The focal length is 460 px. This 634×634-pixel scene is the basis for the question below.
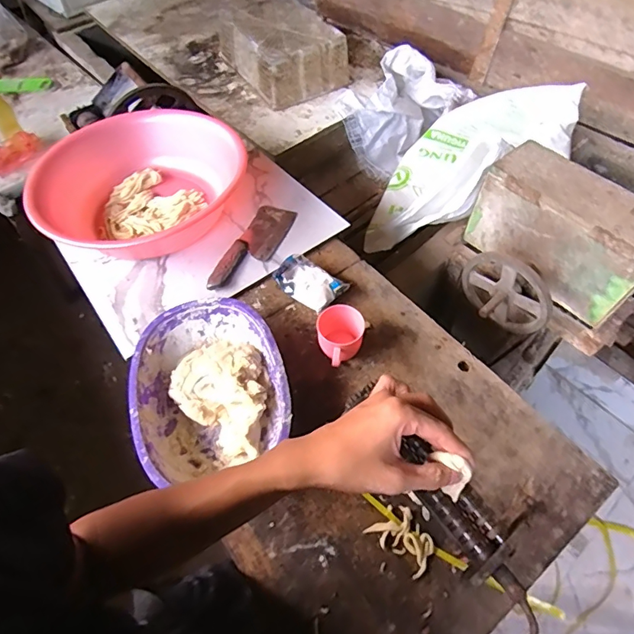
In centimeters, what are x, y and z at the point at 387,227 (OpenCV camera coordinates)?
(19.1, -24.4, 123.4)

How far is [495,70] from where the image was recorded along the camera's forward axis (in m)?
1.628

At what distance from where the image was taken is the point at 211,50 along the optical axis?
1807 millimetres

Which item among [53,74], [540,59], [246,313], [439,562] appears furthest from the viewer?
[53,74]

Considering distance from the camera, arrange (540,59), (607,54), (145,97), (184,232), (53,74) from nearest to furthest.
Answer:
1. (184,232)
2. (145,97)
3. (607,54)
4. (540,59)
5. (53,74)

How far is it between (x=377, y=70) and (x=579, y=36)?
0.685 meters

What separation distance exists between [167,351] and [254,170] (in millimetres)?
492

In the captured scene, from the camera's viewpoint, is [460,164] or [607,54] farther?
[607,54]

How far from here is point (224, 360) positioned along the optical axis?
712mm

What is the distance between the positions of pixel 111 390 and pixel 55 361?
0.731ft

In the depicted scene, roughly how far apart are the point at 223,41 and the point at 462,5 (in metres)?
0.904

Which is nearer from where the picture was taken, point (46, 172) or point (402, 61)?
point (46, 172)

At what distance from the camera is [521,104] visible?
1.408m

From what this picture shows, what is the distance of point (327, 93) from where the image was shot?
5.443 feet

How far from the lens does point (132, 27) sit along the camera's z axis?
1.940 m

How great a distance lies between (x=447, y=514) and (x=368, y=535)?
244mm

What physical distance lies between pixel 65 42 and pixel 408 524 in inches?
91.72

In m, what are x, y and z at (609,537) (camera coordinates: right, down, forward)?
(0.844, 0.631, 1.392)

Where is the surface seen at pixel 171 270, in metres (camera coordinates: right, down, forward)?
(-0.278, -0.090, 0.868)

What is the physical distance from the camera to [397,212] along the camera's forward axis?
130.6cm

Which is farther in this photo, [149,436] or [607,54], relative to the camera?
[607,54]

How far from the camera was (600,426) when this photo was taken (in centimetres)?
155.0

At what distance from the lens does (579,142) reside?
1486 mm
